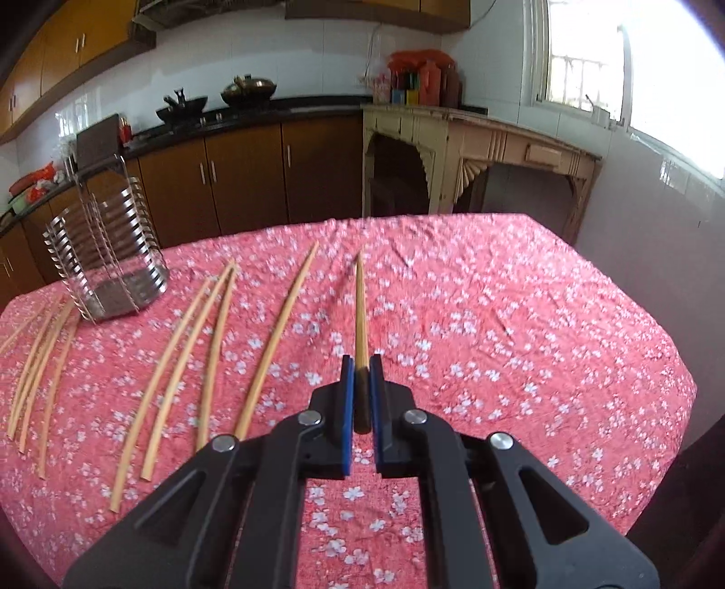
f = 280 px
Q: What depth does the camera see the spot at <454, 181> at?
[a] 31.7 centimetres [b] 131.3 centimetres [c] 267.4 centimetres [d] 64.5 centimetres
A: [d]
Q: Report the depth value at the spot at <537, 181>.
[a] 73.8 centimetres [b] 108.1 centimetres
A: [b]
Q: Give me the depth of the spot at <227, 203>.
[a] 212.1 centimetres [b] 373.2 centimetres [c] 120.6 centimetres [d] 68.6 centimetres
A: [c]
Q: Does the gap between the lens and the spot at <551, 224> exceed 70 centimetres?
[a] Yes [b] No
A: [a]
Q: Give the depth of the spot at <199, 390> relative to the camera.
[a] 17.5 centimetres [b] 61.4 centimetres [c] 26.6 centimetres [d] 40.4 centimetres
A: [a]
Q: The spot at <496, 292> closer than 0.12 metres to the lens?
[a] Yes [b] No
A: [b]
